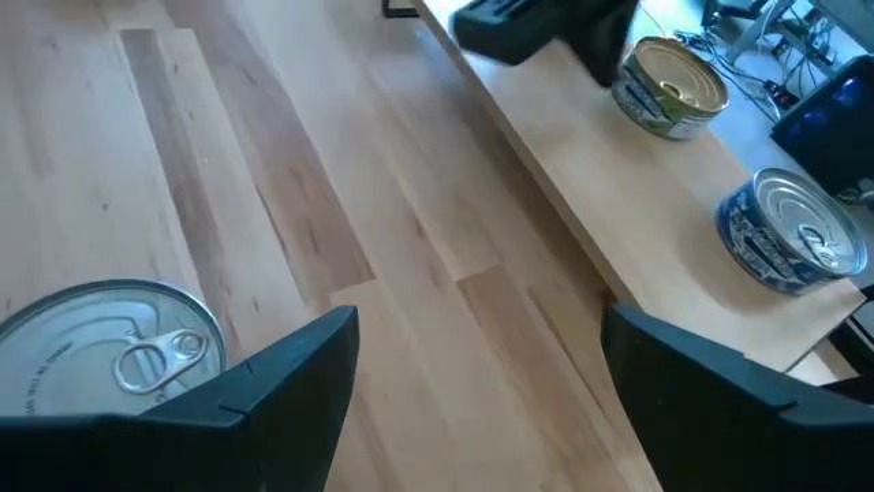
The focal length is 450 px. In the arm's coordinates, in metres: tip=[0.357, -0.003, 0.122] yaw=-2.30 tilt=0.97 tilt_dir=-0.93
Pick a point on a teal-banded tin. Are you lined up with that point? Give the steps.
Teal-banded tin: pixel (669, 88)
Where the gripper would land if lowered vertically: (392, 429)
Gap right in the picture ≈ 0.182 m
Gap up in the picture ≈ 0.238 m
Picture right, in the arm's axes = (cos(yaw), sin(yaw)) = (cos(-2.30), sin(-2.30)) = (-0.666, -0.746)
Picture up, in the arm's axes = (-sin(yaw), cos(yaw)) = (0.746, -0.666)
Move = gap right · picture right + gap up · picture up = 0.182 · (-0.666, -0.746) + 0.238 · (0.746, -0.666) = (0.056, -0.294) m
New position = tip + move = (0.357, -0.003) + (0.056, -0.294) = (0.413, -0.297) m
Distance to move = √(0.056² + (-0.294)²) = 0.299 m
Lined up (within 0.02 m)? 0.299 ≥ 0.02, so no
